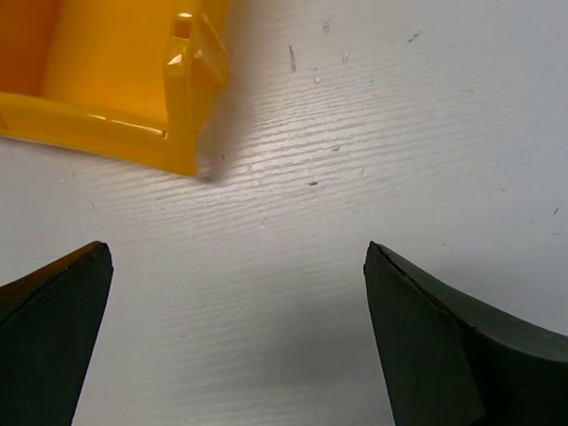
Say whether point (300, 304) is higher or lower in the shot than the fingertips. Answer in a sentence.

Point (300, 304) is lower in the shot.

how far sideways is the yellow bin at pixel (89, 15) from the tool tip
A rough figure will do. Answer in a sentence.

The TCP must translate sideways to align with the yellow bin at pixel (89, 15), by 9 centimetres to the left.

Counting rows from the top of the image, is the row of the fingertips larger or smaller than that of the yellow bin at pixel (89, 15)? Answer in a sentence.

The row number is larger for the fingertips.

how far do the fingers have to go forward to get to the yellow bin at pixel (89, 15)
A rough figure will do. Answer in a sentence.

The approach-axis offset between the TCP and the yellow bin at pixel (89, 15) is 17 centimetres.

